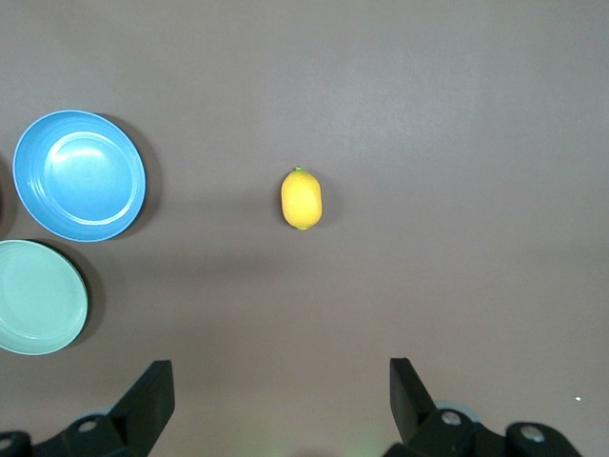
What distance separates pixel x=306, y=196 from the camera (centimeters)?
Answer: 51.4
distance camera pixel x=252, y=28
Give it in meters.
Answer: 0.524
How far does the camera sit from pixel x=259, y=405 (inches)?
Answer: 25.3
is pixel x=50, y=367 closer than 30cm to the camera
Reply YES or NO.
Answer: NO
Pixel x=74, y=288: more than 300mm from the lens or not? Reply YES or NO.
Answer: YES
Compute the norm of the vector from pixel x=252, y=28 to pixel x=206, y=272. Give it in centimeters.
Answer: 37.6
